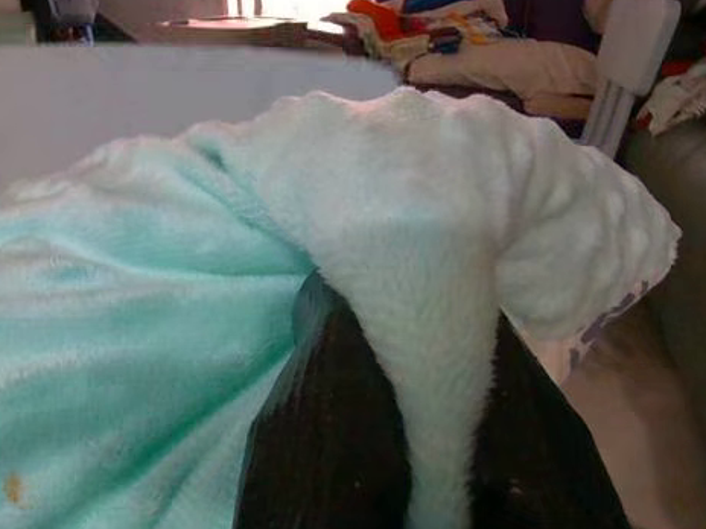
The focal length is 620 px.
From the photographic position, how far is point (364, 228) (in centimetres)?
7.4

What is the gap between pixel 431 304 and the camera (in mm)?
65

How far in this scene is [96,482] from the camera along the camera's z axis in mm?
86

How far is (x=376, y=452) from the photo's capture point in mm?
60

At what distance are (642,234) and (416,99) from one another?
6.6cm

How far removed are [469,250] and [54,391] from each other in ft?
0.21

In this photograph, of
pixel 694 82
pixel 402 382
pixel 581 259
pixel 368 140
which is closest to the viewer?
pixel 402 382

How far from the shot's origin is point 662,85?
1.25m

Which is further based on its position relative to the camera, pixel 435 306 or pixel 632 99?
pixel 632 99

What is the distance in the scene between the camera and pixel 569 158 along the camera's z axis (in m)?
0.13

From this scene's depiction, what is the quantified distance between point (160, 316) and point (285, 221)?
0.03 meters

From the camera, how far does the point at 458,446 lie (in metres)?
0.06

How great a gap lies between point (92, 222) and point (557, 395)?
0.293 feet

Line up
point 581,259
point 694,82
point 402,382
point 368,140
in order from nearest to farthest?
point 402,382 < point 368,140 < point 581,259 < point 694,82

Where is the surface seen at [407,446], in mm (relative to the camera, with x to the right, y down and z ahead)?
(5, 18, 62)

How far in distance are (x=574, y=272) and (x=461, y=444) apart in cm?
7.6

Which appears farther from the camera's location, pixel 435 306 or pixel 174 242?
pixel 174 242

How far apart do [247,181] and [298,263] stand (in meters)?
0.02

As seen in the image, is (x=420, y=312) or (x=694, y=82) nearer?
(x=420, y=312)

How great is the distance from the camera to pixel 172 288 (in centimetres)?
10.3

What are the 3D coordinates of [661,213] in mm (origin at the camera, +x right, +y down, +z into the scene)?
(76, -13, 154)

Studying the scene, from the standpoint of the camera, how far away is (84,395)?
0.299 feet

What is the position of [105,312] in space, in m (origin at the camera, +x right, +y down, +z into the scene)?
(-0.040, 0.008, 0.099)
